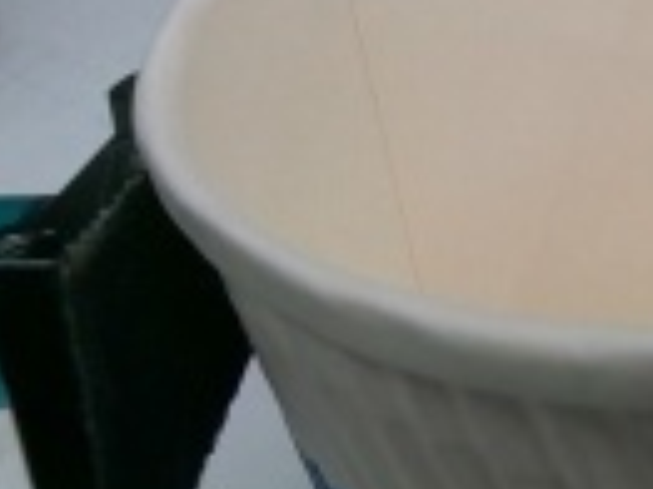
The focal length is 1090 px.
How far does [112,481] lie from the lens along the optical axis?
86 mm

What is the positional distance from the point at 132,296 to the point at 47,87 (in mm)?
192

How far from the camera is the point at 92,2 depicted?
29.0 centimetres

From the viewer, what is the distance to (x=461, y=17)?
98 millimetres

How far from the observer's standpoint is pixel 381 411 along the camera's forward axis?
0.205ft

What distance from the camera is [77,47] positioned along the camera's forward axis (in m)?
0.276

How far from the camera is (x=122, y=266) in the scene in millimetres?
83

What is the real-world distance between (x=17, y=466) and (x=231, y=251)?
135 mm

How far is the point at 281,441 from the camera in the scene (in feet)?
0.580

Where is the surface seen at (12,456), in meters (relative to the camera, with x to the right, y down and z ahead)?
(-0.048, 0.033, 0.190)

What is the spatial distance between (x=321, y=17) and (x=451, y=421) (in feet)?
0.150

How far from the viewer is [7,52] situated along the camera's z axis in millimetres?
281

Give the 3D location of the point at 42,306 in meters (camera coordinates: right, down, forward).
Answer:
(-0.018, 0.004, 0.079)

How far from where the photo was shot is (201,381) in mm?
96

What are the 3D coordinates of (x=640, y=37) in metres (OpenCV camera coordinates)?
(0.030, -0.020, 0.100)
